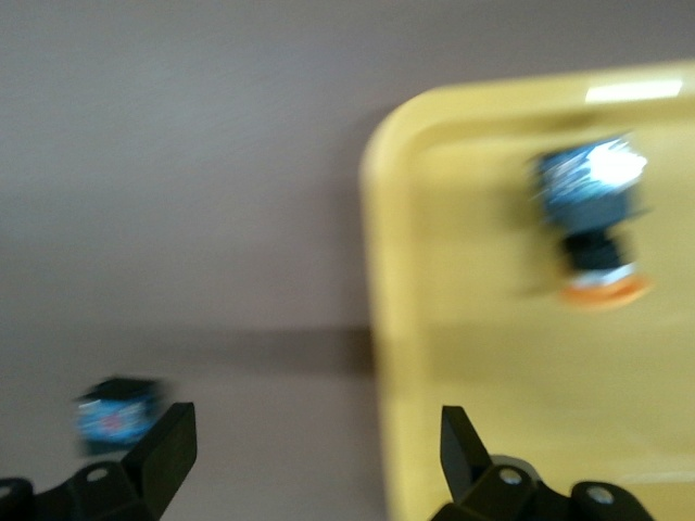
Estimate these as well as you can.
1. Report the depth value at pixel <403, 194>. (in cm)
approx. 21.8 cm
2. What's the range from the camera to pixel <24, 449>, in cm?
approx. 27.6 cm
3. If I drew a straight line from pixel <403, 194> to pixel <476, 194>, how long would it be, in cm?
approx. 4.1 cm
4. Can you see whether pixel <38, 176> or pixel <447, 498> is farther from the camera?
pixel <447, 498>
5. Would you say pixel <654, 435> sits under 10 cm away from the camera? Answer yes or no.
no
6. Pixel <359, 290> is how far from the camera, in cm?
approx. 24.0 cm
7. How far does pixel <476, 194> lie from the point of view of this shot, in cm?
approx. 22.5 cm
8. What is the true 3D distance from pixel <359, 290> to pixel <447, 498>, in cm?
approx. 15.0 cm
